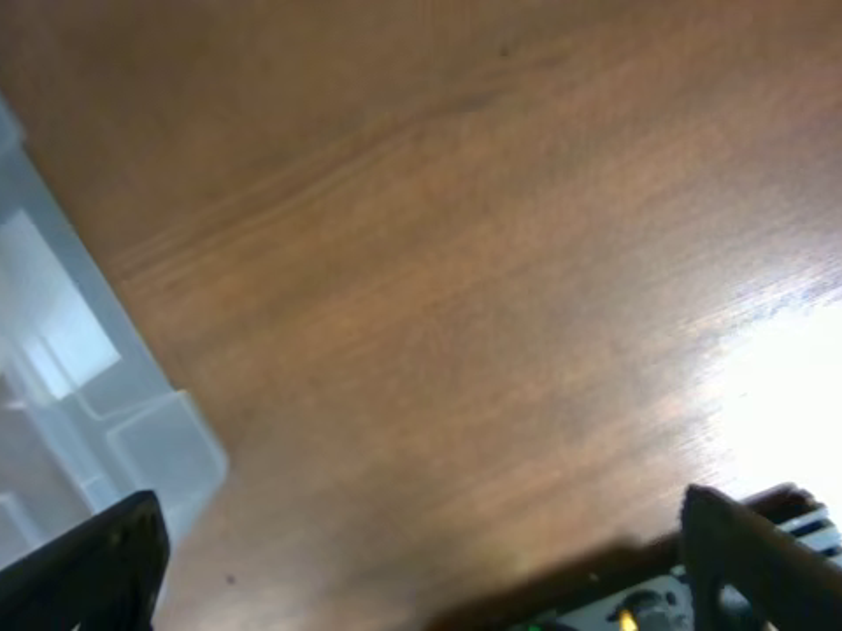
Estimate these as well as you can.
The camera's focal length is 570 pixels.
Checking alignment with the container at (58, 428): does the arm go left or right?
left
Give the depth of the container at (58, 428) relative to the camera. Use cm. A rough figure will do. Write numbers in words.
forty-one centimetres
